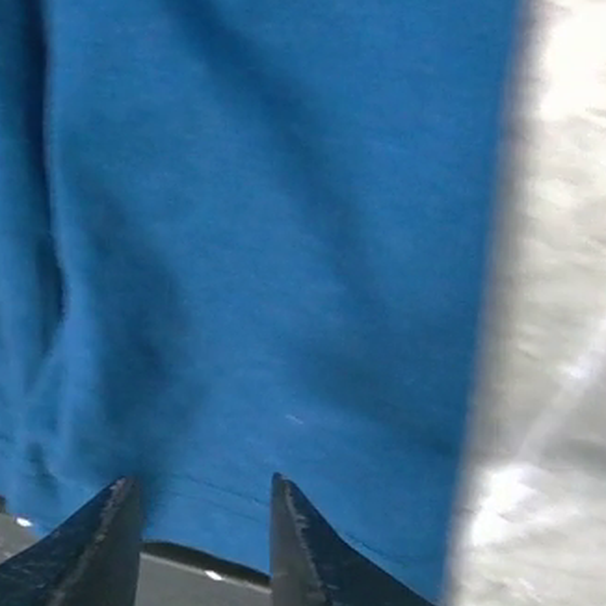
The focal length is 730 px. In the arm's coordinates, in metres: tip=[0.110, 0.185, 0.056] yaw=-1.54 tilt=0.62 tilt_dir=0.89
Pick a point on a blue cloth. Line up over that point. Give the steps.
Blue cloth: pixel (158, 214)
Spot straight below the gripper: (293, 406)
Gap right in the image: about -0.034 m
Gap up in the image: about 0.046 m
Image right, in the arm's axes = (cos(yaw), sin(yaw)) = (cos(-1.54), sin(-1.54)) = (0.031, -1.000)
Image up, in the arm's axes = (-sin(yaw), cos(yaw)) = (1.000, 0.031)
Move = gap right * image right + gap up * image up = -0.034 * (0.031, -1.000) + 0.046 * (1.000, 0.031) = (0.045, 0.035) m
Target = tip + move = (0.110, 0.185) + (0.045, 0.035) = (0.155, 0.220) m
Distance to move = sqrt(0.045^2 + 0.035^2) = 0.057 m
Lined up already (within 0.02 m)? 0.057 >= 0.02, so no
